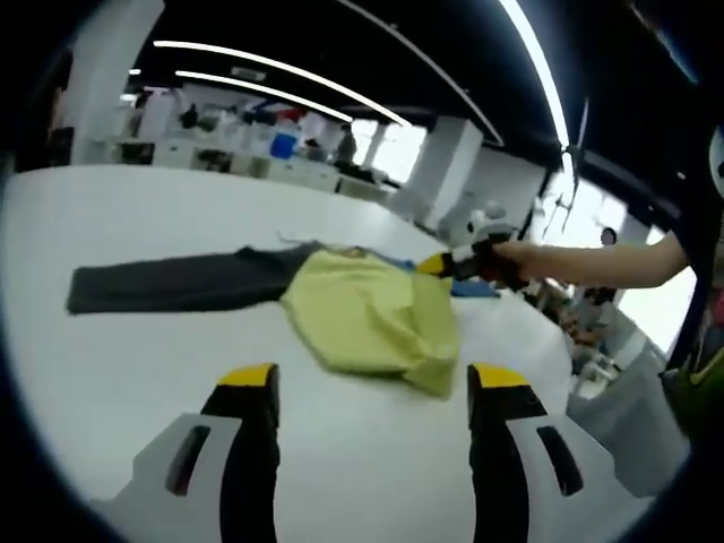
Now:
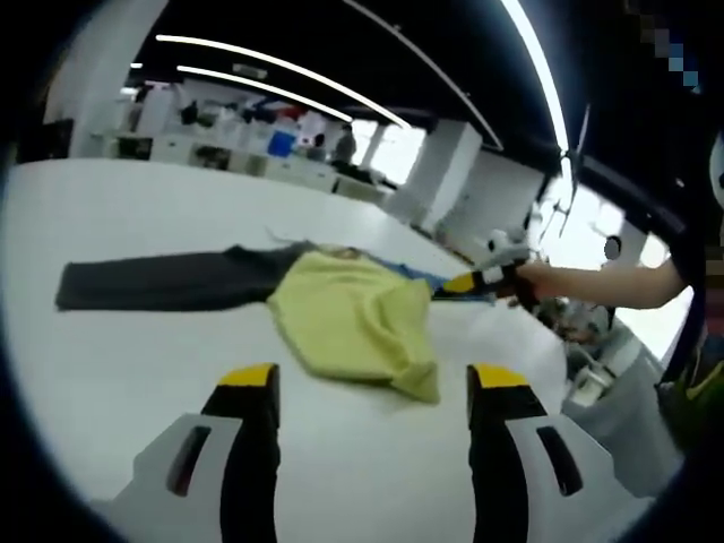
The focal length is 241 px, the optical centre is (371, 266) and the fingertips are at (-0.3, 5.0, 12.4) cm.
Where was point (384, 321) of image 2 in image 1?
[395, 317]
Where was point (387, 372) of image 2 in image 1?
[401, 365]
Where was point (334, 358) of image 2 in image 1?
[348, 353]
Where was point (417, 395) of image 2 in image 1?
[430, 387]
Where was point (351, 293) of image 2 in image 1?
[361, 290]
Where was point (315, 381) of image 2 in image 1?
[332, 376]
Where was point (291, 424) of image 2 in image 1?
[300, 421]
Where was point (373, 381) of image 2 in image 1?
[388, 374]
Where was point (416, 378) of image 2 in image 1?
[432, 369]
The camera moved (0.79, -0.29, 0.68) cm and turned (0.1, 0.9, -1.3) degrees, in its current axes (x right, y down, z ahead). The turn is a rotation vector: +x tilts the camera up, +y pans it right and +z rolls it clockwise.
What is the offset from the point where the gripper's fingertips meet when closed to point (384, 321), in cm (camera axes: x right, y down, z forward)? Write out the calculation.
Same point in image 1: (395, 317)
Lens distortion: small
With the camera's turn undone = (395, 317) rotated by (-0.1, -0.9, 1.3) degrees = (390, 318)
Shift in x = 390 - 384 = 6 px, too small to triangulate
Estimated depth ≈ 31.9 cm
Right of the camera ≈ 1.7 cm
Down from the camera ≈ 7.5 cm
Offset = (right, down, depth) - fingertips = (1.7, 7.5, 31.9) - (-0.3, 5.0, 12.4) = (2.0, 2.5, 19.5) cm
Would closing now pinch that exact spot? no
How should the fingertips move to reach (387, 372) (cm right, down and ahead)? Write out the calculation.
Same point in image 1: (401, 365)
Lens distortion: small
With the camera's turn undone = (401, 365) rotated by (-0.1, -0.9, 1.3) degrees = (395, 366)
Shift in x = 395 - 387 = 8 px, too small to triangulate
Estimated depth ≈ 23.4 cm
Right of the camera ≈ 1.7 cm
Down from the camera ≈ 11.1 cm
Offset = (right, down, depth) - fingertips = (1.7, 11.1, 23.4) - (-0.3, 5.0, 12.4) = (2.0, 6.1, 11.0) cm
Would closing now pinch that exact spot? no
